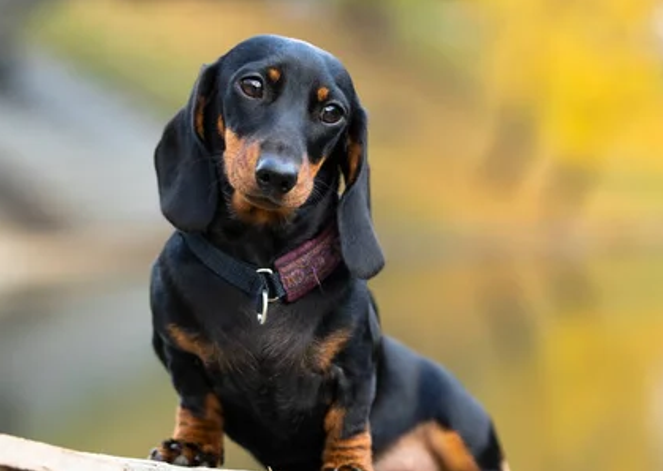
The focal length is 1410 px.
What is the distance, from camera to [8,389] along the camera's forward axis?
10.5 meters

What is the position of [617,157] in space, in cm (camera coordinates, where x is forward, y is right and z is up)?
(2677, 548, 150)

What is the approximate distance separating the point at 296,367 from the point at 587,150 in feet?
78.9

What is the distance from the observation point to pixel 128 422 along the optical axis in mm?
8759

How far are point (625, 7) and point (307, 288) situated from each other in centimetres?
2514

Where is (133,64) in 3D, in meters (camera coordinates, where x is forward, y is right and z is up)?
(24.74, -3.46, 3.01)

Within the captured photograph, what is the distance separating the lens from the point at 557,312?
53.1ft

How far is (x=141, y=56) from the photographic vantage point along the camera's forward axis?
2484cm

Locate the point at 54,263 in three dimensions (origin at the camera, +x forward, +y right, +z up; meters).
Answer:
(21.44, -4.19, -0.42)

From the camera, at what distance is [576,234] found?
26041mm

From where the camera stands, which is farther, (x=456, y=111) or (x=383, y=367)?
(x=456, y=111)

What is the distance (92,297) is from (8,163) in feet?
19.5

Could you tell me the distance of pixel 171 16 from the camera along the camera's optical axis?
25432 mm

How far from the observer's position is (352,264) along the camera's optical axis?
3.39 meters

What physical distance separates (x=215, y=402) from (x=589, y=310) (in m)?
13.2

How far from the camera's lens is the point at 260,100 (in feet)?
10.8

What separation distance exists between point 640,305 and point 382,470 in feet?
43.9

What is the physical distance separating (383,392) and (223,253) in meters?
0.64

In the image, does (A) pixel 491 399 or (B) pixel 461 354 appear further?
(B) pixel 461 354

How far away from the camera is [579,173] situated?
26.4m

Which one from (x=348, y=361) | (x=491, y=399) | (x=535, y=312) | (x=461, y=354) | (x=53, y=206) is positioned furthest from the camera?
(x=53, y=206)

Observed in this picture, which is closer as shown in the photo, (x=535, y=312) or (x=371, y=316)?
(x=371, y=316)

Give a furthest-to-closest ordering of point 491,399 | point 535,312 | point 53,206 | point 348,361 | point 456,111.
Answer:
point 456,111 → point 53,206 → point 535,312 → point 491,399 → point 348,361
